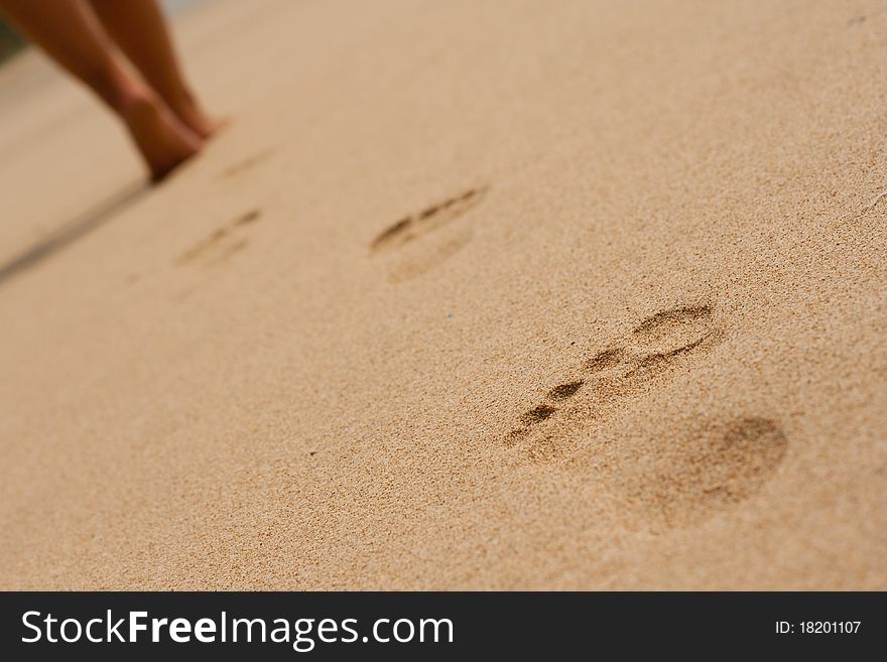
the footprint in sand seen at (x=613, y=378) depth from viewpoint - 49.8 centimetres
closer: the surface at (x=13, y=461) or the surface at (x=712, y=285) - the surface at (x=712, y=285)
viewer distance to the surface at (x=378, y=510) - 48.8 centimetres
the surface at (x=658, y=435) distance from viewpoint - 46.5 centimetres
